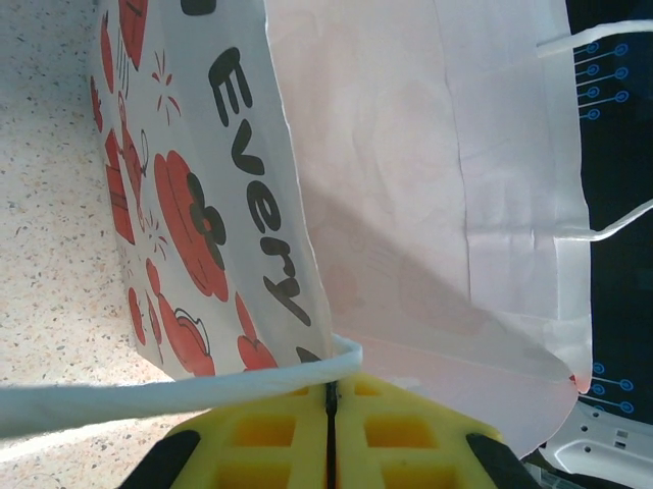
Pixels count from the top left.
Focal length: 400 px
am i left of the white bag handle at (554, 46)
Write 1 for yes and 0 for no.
1
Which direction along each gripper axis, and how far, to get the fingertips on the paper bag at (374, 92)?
right: 2 cm, then up: 5 cm, then forward: 17 cm
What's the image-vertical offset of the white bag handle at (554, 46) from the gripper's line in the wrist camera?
up: 7 cm
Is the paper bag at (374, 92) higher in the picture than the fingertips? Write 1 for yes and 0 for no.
1
